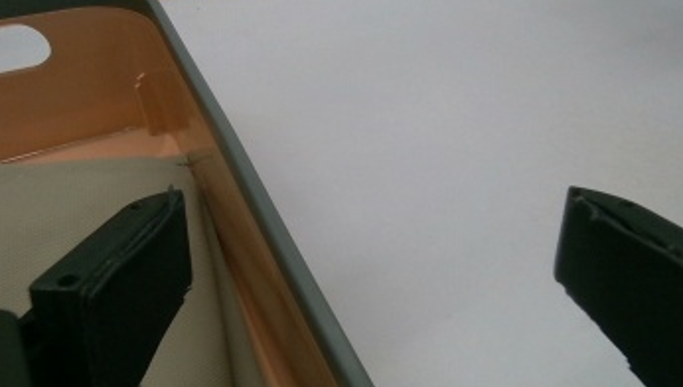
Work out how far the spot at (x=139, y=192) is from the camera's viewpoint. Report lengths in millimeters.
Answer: 182 millimeters.
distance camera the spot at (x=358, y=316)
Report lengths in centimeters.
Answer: 19.7 centimeters.
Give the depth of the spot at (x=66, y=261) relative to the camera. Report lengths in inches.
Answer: 2.6 inches.
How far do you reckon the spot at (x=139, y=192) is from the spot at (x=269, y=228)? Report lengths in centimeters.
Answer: 9.4 centimeters.
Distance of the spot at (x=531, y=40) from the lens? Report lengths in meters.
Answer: 0.362 meters.
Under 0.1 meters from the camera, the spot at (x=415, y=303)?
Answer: No.
